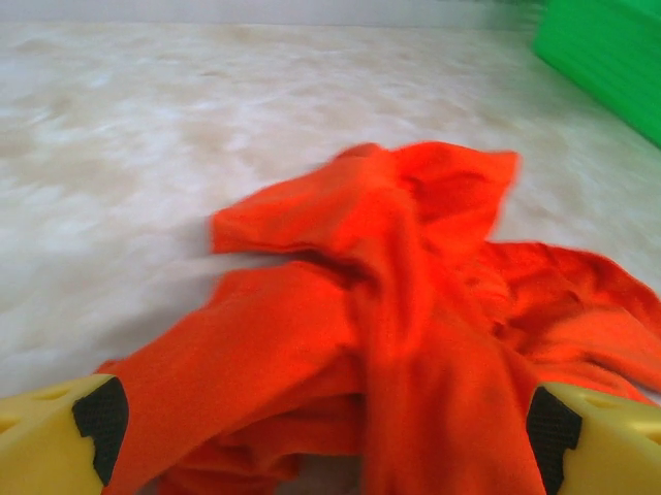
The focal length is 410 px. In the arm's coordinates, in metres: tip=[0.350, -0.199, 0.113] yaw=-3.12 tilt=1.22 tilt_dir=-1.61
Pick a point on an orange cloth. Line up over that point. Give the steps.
Orange cloth: at (398, 345)
Spot straight below the gripper: (288, 488)
Error right in the image ≈ 0.031 m
Error up in the image ≈ 0.033 m
Image right, in the arm's axes = (cos(yaw), sin(yaw)) = (cos(-3.12), sin(-3.12)) = (-1.000, -0.022)
Image up, in the arm's axes = (-sin(yaw), cos(yaw)) = (0.022, -1.000)
Move = error right * image right + error up * image up = 0.031 * (-1.000, -0.022) + 0.033 * (0.022, -1.000) = (-0.030, -0.034) m
Target = tip + move = (0.350, -0.199) + (-0.030, -0.034) = (0.320, -0.233) m
Length of the move = sqrt((-0.030)^2 + (-0.034)^2) = 0.045 m
Lined up before the move (within 0.02 m)? 0.045 >= 0.02, so no
